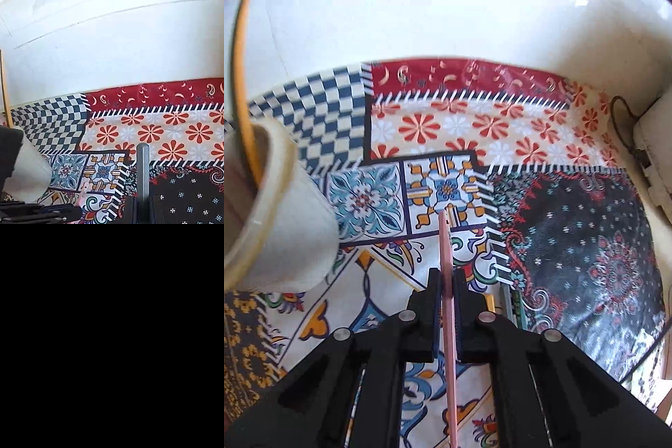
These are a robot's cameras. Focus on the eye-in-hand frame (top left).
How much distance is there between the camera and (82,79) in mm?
374

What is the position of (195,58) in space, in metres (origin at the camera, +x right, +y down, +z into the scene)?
(0.118, -0.082, 0.287)

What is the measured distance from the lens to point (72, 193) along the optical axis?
0.945 ft

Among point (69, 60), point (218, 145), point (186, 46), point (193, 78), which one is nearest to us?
point (218, 145)

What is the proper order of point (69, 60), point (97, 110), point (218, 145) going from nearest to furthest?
point (218, 145), point (69, 60), point (97, 110)

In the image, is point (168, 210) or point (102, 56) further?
point (102, 56)

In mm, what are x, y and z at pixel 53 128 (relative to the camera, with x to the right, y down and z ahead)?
(-118, 30, 421)

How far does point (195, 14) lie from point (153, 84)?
0.130 meters

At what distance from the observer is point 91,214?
0.249 meters

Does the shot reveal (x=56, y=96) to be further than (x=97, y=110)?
Yes

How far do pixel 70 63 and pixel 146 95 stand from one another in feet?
0.464

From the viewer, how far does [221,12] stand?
0.750ft

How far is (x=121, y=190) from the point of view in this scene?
262 millimetres

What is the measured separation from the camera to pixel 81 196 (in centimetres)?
27.5

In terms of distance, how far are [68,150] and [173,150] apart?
0.176 metres

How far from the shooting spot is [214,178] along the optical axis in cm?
22.6

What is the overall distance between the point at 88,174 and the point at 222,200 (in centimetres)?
18.8

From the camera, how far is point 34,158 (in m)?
0.292

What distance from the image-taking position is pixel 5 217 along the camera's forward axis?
0.137 meters

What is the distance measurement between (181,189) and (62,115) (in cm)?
28.2

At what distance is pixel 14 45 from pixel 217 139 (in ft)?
1.239

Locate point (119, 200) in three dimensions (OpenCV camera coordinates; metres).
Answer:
(0.008, 0.111, 0.253)

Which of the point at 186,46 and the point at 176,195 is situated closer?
the point at 176,195
